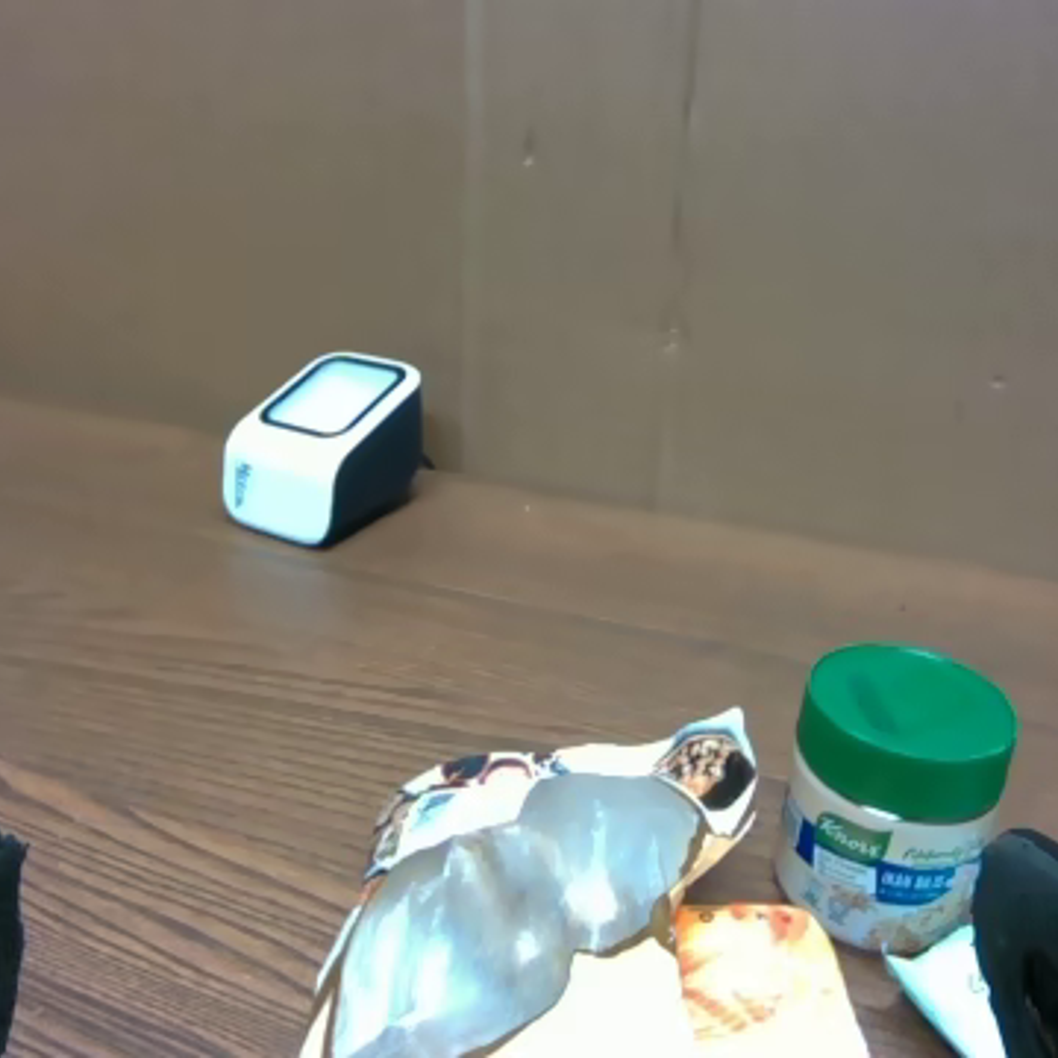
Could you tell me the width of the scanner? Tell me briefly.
I'd estimate 12 cm.
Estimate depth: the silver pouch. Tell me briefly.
29 cm from the camera.
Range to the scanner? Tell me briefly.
Roughly 57 cm.
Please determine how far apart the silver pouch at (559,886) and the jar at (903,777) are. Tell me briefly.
I get 11 cm.
